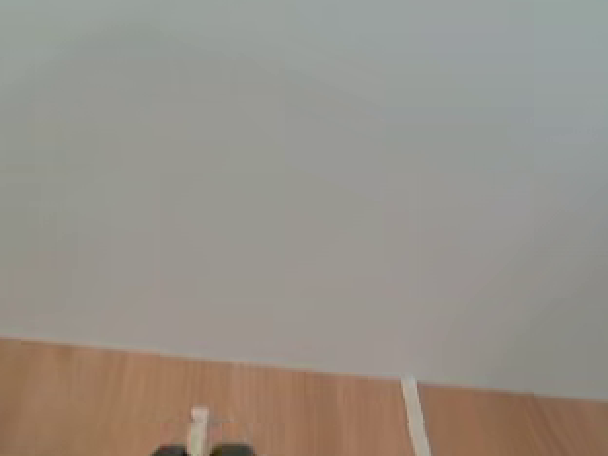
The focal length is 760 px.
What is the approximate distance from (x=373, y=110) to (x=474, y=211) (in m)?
0.107

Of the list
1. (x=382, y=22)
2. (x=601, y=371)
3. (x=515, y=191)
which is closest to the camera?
(x=382, y=22)

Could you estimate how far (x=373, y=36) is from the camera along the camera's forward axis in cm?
48.2

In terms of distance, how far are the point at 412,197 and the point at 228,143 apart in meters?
0.133

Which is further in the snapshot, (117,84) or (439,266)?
(439,266)

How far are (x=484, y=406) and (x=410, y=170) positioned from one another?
0.207m

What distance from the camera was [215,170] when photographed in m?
0.522

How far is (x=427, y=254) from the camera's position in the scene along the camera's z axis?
1.832 feet

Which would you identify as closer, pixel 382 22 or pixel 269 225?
pixel 382 22

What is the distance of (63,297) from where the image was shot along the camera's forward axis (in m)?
0.570

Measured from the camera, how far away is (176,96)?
1.630 ft

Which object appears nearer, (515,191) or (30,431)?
(30,431)

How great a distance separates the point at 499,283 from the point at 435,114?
0.482 feet

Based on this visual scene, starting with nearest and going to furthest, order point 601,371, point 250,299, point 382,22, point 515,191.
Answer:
point 382,22
point 515,191
point 250,299
point 601,371

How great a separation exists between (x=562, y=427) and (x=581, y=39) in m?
0.294

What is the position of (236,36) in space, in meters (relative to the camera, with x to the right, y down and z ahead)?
(-0.042, -0.119, 0.479)

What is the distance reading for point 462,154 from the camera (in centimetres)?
52.2

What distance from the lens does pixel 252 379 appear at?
587 mm

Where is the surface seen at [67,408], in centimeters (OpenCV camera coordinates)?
(-16.9, 12.9, 53.0)

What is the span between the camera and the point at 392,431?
1.829 ft

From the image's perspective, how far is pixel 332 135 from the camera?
512mm

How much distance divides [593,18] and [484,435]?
303mm

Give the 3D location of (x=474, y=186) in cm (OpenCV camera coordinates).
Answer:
(11.8, -2.9, 53.4)
